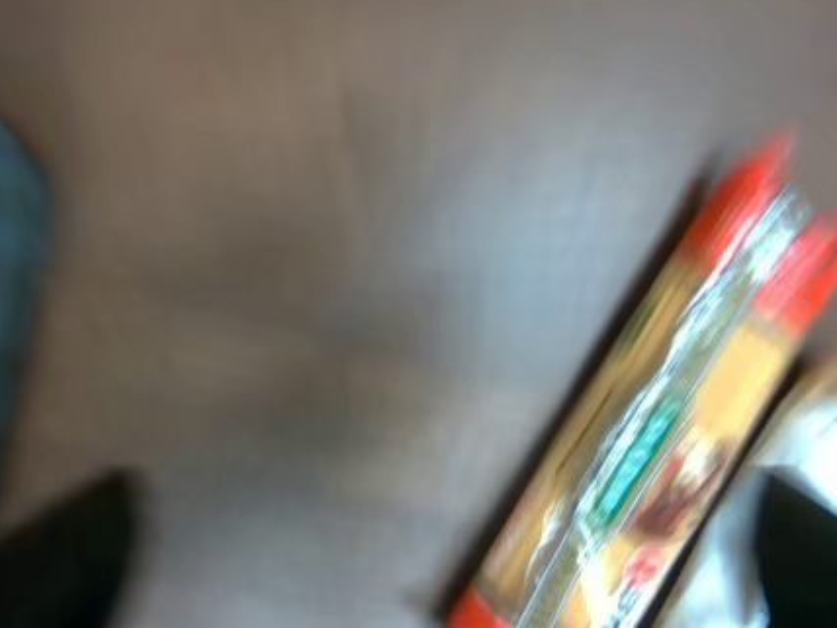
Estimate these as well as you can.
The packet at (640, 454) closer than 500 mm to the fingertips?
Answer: yes
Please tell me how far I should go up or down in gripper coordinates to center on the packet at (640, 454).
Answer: 127 mm down
